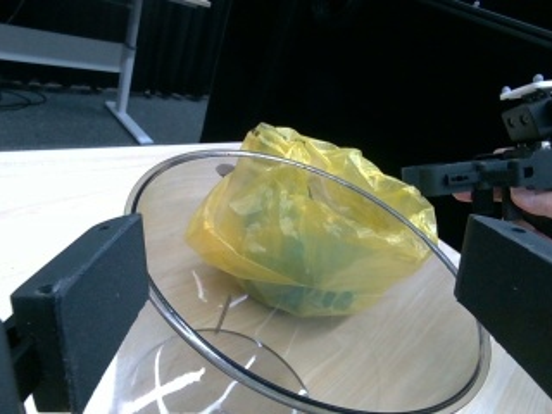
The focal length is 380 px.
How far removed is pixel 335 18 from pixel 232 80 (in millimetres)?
469

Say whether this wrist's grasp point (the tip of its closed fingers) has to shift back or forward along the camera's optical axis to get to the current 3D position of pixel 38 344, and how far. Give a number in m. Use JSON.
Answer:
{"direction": "back", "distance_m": 0.054}

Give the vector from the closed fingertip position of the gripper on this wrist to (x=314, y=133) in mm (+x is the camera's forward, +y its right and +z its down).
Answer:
(1389, 147, -301)

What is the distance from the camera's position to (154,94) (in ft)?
8.089

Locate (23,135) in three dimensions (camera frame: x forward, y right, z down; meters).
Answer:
(1.584, -1.090, -0.309)

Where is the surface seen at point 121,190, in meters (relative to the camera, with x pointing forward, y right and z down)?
(0.422, -0.176, -0.019)

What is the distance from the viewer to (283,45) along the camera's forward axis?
4.836 ft

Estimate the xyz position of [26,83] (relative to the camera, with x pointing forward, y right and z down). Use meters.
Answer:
(1.971, -1.338, -0.663)

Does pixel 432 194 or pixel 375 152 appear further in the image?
pixel 375 152

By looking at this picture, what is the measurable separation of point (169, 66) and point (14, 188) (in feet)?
7.455

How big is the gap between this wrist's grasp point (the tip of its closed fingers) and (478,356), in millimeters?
87

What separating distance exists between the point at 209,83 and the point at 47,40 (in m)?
1.175

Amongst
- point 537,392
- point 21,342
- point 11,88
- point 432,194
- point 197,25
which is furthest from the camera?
point 197,25

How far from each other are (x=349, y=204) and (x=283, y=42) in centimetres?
139.9

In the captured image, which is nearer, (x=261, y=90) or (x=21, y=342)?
(x=21, y=342)

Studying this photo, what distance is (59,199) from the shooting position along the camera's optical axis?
1.231 feet

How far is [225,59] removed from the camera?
1.516 meters

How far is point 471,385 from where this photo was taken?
0.124m

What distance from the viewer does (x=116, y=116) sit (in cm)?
198.6

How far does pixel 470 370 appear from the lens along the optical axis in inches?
5.37

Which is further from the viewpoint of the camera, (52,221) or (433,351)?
(52,221)

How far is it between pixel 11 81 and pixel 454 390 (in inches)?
94.97

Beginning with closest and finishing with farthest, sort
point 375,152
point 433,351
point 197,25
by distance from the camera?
point 433,351 < point 375,152 < point 197,25

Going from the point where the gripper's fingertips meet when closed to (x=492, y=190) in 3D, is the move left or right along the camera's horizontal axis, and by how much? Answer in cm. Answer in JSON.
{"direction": "right", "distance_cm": 17.4}

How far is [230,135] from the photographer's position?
5.440ft

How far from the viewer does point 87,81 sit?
7.113 feet

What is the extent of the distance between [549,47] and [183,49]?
2037 millimetres
